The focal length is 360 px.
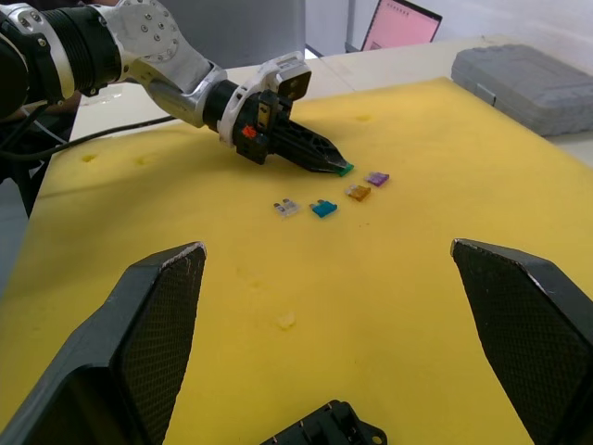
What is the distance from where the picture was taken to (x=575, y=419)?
0.204 feet

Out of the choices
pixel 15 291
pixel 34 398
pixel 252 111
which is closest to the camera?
pixel 34 398

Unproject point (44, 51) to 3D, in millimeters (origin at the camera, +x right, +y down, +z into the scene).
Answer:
(-180, -123, 259)

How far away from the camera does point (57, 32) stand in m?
0.266

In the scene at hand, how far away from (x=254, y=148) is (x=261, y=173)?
0.084ft

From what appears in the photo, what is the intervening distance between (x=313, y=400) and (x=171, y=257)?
14.9 cm

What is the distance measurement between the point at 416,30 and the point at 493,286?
110.0 cm

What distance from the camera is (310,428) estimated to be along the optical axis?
164mm

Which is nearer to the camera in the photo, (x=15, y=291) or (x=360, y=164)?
(x=15, y=291)

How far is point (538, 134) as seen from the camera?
444 mm

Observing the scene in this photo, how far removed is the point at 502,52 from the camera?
1.768 feet

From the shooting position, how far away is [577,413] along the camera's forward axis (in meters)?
0.062

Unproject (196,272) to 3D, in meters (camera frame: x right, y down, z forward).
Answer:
(-0.026, 0.013, 0.094)

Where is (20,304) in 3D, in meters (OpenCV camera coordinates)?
(-0.189, 0.055, 0.249)

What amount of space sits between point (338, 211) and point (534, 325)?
0.241 meters

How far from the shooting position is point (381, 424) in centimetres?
18.6

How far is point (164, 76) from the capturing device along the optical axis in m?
0.324

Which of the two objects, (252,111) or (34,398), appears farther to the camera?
(252,111)

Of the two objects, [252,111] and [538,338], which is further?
[252,111]

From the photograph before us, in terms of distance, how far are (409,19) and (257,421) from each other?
3.703ft

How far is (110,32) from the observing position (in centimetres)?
29.0

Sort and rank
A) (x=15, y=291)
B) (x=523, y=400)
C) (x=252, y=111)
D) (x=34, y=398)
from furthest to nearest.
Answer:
(x=252, y=111) → (x=15, y=291) → (x=523, y=400) → (x=34, y=398)

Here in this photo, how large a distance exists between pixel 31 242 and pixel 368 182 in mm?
287
